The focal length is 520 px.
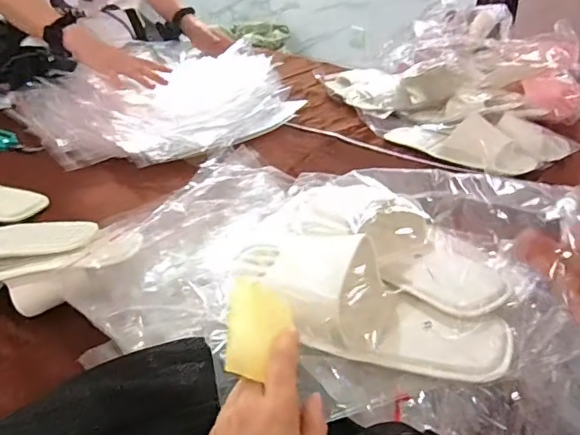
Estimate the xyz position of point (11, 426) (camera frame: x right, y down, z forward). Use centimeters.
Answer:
(-20.0, 15.0, 37.4)

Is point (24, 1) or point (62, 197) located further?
point (24, 1)

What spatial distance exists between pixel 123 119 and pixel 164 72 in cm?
17.4

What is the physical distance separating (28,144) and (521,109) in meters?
0.886

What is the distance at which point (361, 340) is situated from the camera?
44.4 centimetres

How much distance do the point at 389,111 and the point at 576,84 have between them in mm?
397

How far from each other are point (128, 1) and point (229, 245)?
0.822 meters

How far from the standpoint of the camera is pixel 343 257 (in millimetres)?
476

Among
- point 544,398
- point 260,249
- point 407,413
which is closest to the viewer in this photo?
point 407,413

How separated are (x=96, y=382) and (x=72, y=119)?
2.077ft

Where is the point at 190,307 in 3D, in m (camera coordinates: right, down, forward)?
(-0.098, 0.089, 0.514)

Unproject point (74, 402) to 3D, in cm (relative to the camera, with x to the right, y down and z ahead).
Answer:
(-16.3, 13.9, 39.3)

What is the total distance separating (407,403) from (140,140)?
595 mm

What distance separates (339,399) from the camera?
17.10 inches

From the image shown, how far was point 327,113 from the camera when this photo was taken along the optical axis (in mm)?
1112

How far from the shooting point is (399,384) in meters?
0.431

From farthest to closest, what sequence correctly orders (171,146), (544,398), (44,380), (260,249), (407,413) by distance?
(544,398) → (171,146) → (260,249) → (44,380) → (407,413)

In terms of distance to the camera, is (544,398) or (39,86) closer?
(39,86)

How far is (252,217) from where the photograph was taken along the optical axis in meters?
0.632

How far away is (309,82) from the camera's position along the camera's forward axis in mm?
1263

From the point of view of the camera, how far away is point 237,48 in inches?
44.26

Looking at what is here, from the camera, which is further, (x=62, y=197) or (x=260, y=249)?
(x=62, y=197)

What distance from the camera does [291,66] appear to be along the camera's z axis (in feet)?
4.718
